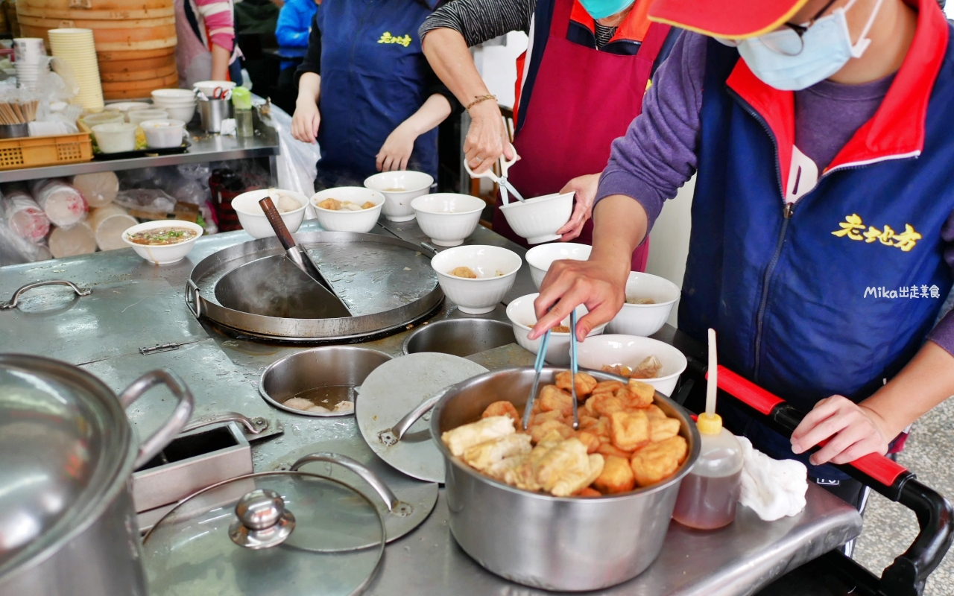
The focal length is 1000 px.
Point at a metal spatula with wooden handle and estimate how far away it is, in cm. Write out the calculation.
Location: (303, 261)
Edges: (261, 200), (341, 316)
Apparent size = sqrt((341 - 261)^2 + (316 - 200)^2) = 141 px
Real size ≈ 26.9 cm
Distance = focal length * real size / apparent size = 1000 * 26.9 / 141 = 190.8 cm
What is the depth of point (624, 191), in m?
1.632
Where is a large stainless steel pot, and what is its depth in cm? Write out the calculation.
Location: (545, 518)
Edges: (432, 434), (654, 558)
Apparent size = sqrt((654 - 432)^2 + (558 - 434)^2) = 254 px
Real size ≈ 27.9 cm
Distance = focal length * real size / apparent size = 1000 * 27.9 / 254 = 109.8 cm
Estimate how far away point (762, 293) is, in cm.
151.7
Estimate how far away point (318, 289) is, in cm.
190.9
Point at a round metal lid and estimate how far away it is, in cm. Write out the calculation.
Location: (404, 398)
Edges: (391, 465), (425, 352)
Apparent size = sqrt((425 - 391)^2 + (465 - 352)^2) = 118 px
Real size ≈ 16.8 cm
Distance = focal length * real size / apparent size = 1000 * 16.8 / 118 = 142.4 cm
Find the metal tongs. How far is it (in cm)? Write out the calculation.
Location: (540, 369)
Edges: (525, 429), (575, 308)
Apparent size = sqrt((575 - 525)^2 + (429 - 308)^2) = 131 px
Real size ≈ 16.4 cm
Distance = focal length * real size / apparent size = 1000 * 16.4 / 131 = 125.2 cm
